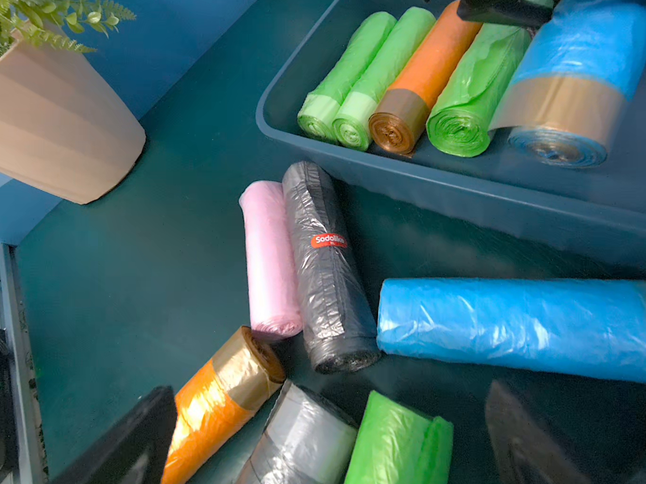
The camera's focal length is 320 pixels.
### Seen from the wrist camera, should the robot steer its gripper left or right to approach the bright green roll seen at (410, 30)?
Right.

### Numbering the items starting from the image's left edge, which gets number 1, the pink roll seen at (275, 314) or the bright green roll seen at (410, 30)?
The pink roll.

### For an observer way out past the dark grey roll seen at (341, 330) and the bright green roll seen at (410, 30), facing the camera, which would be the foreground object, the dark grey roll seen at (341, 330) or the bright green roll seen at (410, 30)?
The bright green roll.

